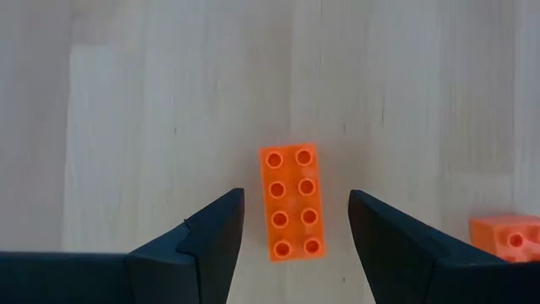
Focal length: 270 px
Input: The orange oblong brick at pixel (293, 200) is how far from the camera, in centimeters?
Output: It's roughly 15.1 centimeters from the lens.
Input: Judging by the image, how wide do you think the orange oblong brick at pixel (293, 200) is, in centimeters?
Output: roughly 3.1 centimeters
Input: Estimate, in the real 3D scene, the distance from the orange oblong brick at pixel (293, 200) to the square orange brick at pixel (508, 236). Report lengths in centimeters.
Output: It's about 12.1 centimeters.
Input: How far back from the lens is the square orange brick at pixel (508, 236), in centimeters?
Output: I'd say 15.0 centimeters.
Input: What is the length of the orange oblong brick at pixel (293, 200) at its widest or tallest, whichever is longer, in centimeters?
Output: Roughly 6.2 centimeters at its longest.
